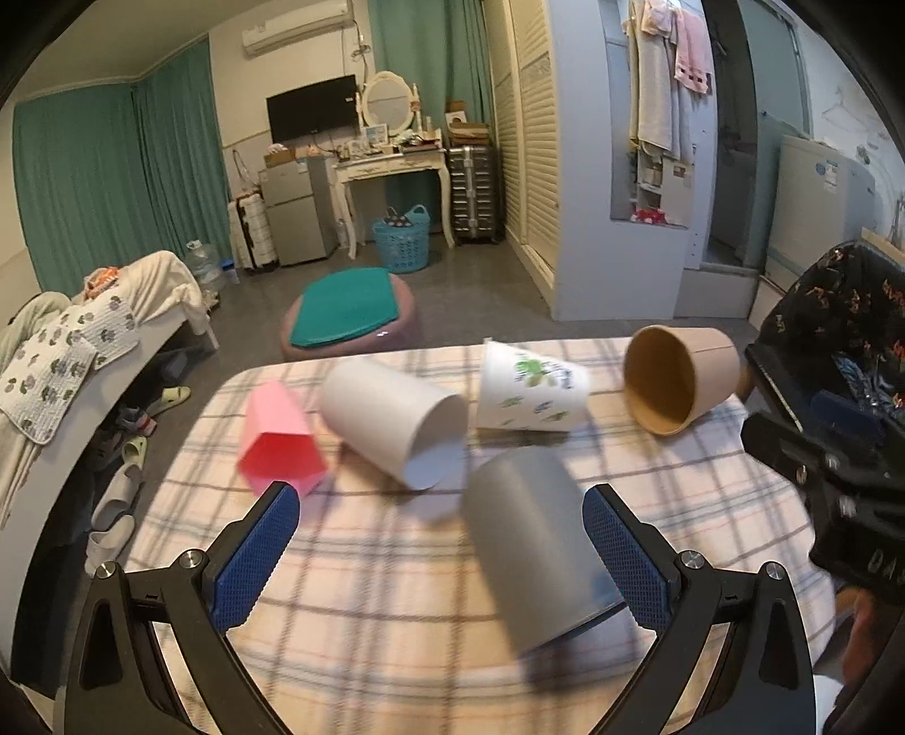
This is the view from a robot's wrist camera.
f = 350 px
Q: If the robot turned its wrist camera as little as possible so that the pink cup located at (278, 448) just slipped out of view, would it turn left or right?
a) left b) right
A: b)
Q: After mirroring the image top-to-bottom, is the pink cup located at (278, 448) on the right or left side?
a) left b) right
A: a)
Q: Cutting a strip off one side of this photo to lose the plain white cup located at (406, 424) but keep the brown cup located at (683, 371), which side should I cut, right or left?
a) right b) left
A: b)
